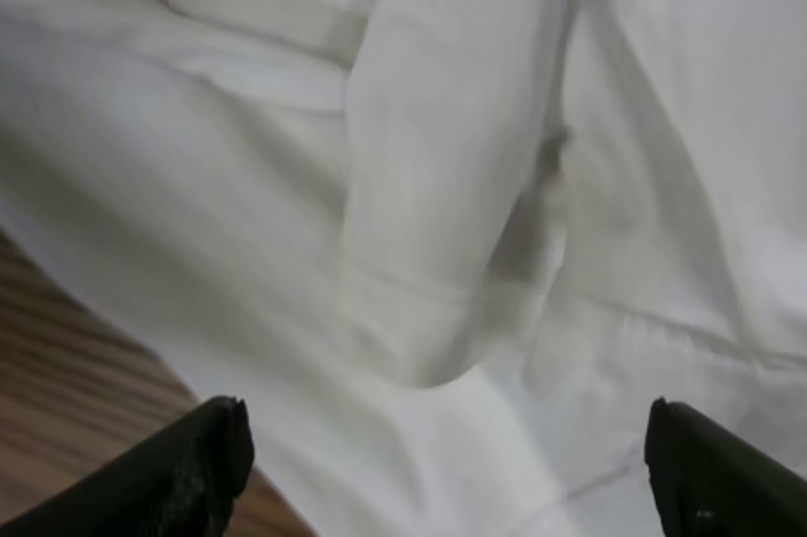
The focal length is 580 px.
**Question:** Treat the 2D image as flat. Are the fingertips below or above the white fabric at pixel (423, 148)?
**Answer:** below

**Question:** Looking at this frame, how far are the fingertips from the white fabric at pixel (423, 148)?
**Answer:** 0.082 m

